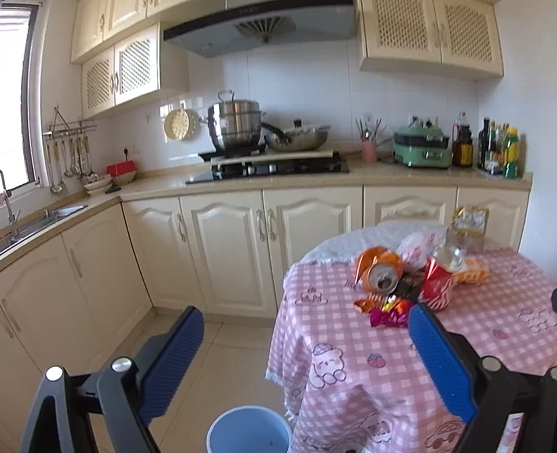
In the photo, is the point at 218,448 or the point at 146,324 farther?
the point at 146,324

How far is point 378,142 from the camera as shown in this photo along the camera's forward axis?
1400mm

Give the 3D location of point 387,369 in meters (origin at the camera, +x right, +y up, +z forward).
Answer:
(0.132, -0.177, 0.282)

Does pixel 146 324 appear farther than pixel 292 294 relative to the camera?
Yes

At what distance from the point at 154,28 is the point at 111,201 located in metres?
1.021

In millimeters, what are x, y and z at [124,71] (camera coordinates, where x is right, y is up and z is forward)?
(-974, 947, 1276)

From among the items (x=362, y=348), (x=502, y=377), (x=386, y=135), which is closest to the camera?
(x=502, y=377)

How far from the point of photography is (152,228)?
128.4 centimetres

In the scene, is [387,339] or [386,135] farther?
[386,135]

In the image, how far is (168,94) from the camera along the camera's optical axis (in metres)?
1.481

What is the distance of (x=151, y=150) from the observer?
5.725ft

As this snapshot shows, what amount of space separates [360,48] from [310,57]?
366 millimetres

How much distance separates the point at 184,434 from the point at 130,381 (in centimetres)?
109.8

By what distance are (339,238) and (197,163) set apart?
4.350 ft

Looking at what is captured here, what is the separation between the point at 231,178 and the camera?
1163 mm

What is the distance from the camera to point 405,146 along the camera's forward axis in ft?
3.518

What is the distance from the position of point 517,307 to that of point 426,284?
0.203 metres

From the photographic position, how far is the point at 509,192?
84.1 centimetres

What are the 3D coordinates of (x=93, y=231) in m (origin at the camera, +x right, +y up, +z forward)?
(-0.886, -0.016, 1.069)

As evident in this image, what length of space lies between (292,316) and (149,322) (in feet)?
4.518

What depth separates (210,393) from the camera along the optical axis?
3.256 ft

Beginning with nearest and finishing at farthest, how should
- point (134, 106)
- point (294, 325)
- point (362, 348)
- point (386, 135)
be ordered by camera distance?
point (362, 348) → point (294, 325) → point (386, 135) → point (134, 106)

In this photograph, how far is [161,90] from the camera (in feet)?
4.424
